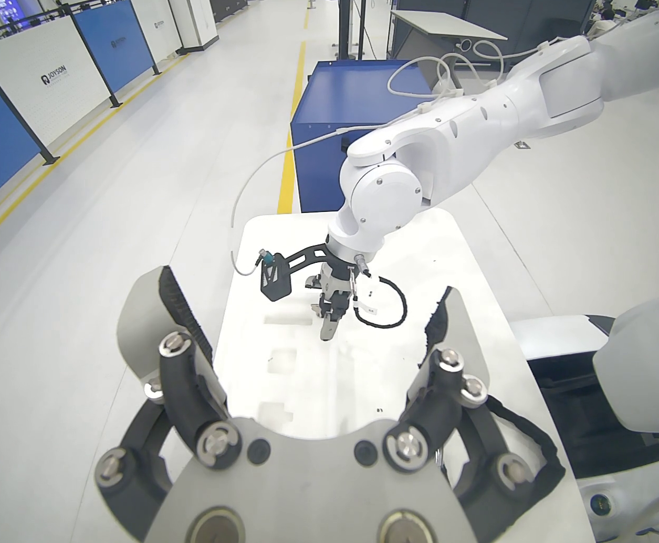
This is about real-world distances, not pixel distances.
Going straight from the spot at pixel <296, 3> to the spot at pixel <444, 386> covers 9.1 m.
The camera's distance to the spot at pixel <84, 175> comes out to 2.1 m.
Looking at the spot at pixel <65, 466> and the spot at pixel <444, 386>, what sits nearer the lens is the spot at pixel <444, 386>.
A string stretched from the spot at pixel <565, 460> to the spot at pixel <201, 182> would measure 2.3 m.
The range from the camera to the spot at pixel <125, 271> is 1.4 m.
Measured from the camera, the spot at pixel <201, 182> is 1.9 m away.
The range from the camera to the spot at pixel <565, 460> is 0.4 m.
In this image, the depth of the spot at pixel <296, 3> is roughly 6.0 m.
